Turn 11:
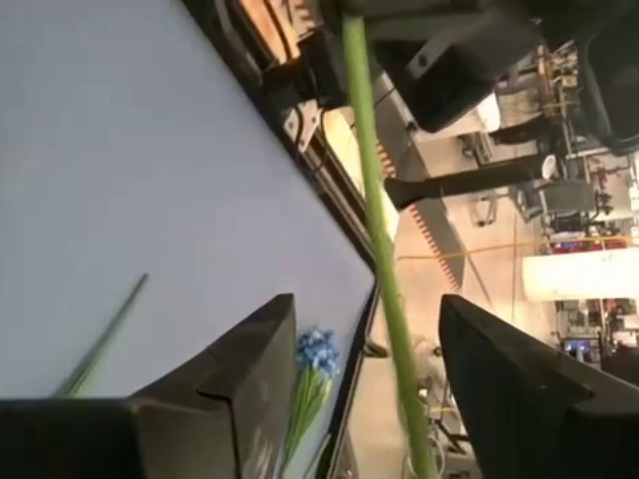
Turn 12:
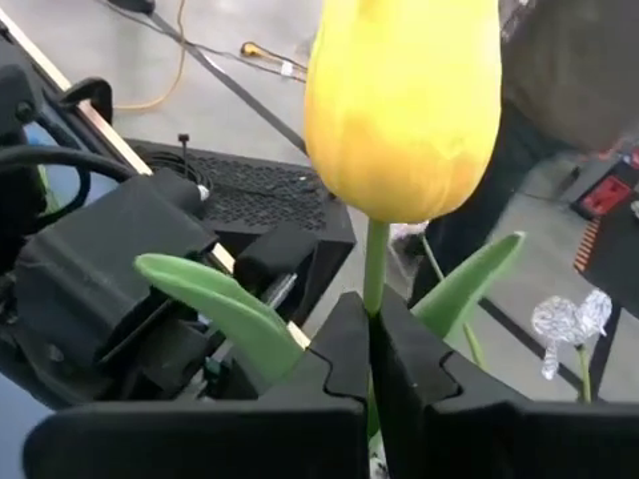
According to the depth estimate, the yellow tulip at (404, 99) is 8 centimetres from the camera.
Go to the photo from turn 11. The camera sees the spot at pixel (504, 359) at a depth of 7 centimetres.
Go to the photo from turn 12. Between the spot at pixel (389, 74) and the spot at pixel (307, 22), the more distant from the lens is the spot at pixel (307, 22).
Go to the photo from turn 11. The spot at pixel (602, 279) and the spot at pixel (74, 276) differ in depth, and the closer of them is the spot at pixel (74, 276).
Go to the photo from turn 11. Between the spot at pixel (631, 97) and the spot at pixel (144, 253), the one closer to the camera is the spot at pixel (631, 97).
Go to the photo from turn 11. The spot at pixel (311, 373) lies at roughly 56 centimetres from the camera.
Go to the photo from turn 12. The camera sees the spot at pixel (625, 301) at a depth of 228 centimetres.
